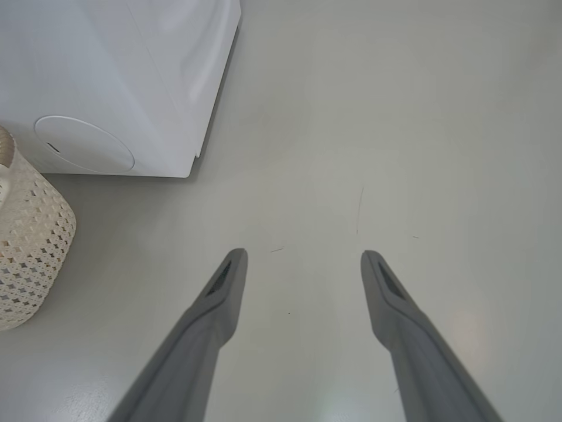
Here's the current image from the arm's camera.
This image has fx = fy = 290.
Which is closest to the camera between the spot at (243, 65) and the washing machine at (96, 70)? washing machine at (96, 70)
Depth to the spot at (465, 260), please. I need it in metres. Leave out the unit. 0.312
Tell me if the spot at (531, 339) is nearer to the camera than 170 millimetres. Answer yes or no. no
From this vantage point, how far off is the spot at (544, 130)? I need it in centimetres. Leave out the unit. 40.2
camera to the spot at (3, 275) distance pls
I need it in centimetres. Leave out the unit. 28.2
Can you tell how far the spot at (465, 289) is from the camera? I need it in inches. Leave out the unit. 11.6
